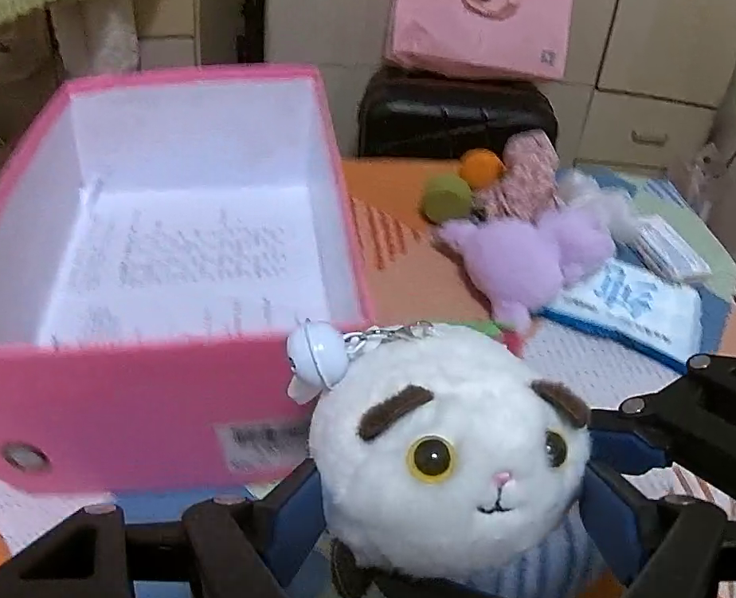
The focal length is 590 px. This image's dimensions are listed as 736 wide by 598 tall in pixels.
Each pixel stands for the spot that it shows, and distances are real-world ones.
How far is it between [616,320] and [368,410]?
11.11 inches

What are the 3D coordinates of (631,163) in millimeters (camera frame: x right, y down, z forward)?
(615, -330, 1290)

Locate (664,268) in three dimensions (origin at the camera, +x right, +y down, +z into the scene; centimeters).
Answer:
(22.6, -2.6, 41.7)

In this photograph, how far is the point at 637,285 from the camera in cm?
39.1

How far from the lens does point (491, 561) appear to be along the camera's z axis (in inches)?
4.93

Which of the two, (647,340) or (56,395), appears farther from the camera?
(647,340)

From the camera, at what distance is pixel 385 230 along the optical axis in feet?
1.497

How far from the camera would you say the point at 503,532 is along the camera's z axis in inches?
4.88

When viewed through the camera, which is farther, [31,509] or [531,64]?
[531,64]

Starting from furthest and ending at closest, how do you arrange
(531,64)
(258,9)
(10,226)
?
(258,9) > (531,64) > (10,226)

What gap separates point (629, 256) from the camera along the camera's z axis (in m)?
0.452

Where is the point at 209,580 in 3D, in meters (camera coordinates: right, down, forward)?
(-0.024, 0.040, 0.077)

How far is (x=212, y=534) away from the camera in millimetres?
91

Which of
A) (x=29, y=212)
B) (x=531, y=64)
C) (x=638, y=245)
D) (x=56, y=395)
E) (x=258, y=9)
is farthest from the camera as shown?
(x=258, y=9)

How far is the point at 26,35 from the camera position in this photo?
1.059 meters

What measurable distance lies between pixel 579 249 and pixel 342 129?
91.1 centimetres

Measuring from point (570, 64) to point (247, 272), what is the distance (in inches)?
39.08

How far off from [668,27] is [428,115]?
1.953 feet

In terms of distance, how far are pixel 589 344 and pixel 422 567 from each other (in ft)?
0.933

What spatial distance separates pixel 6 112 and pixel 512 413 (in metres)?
1.469

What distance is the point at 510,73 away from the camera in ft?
3.204

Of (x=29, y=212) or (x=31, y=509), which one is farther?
(x=29, y=212)

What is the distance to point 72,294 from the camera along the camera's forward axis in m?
0.377
